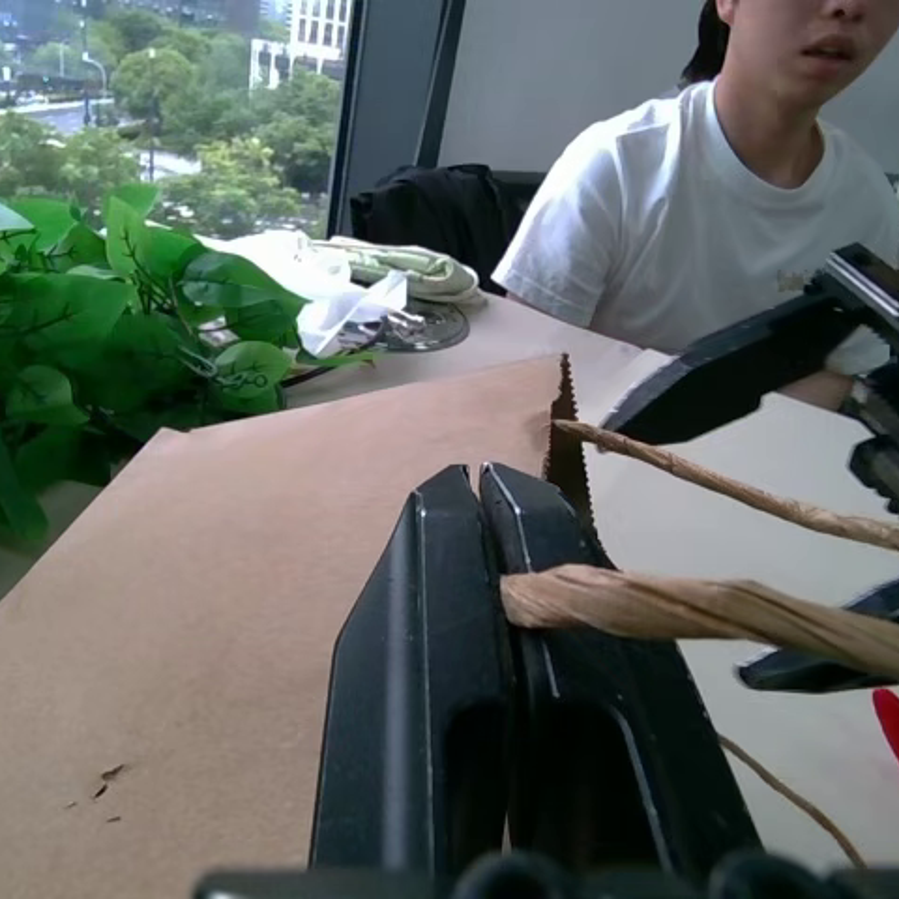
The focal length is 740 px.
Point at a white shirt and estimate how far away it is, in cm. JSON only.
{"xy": [720, 188], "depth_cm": 81.3}
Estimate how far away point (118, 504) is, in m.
0.206
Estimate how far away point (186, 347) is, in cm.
39.4
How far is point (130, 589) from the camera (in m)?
0.173
